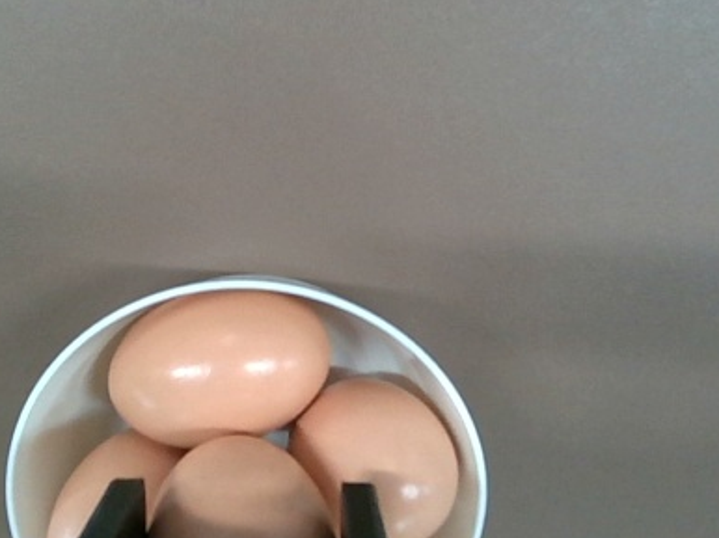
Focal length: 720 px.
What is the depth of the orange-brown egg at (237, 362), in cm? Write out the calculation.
True span ≈ 5.8 cm
Edges: (109, 383), (328, 348)
Span in pixels = √((328 - 109)² + (383 - 348)²) = 222 px
Depth = focal length × true span / span in pixels = 720 × 5.8 / 222 = 18.8 cm
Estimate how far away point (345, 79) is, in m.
0.197
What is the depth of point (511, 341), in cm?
21.6
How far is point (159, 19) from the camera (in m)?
0.194
